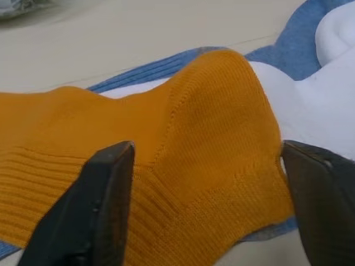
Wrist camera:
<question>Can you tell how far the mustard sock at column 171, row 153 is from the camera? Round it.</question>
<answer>~12 centimetres</answer>
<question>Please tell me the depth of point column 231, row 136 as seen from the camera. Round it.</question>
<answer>~12 centimetres</answer>
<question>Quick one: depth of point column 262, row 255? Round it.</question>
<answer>~12 centimetres</answer>
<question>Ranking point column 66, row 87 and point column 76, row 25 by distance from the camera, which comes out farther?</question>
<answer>point column 76, row 25</answer>
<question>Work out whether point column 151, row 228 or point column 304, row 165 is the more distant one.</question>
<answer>point column 151, row 228</answer>
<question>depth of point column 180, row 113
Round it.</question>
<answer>~12 centimetres</answer>
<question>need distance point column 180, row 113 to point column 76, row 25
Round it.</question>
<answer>~18 centimetres</answer>
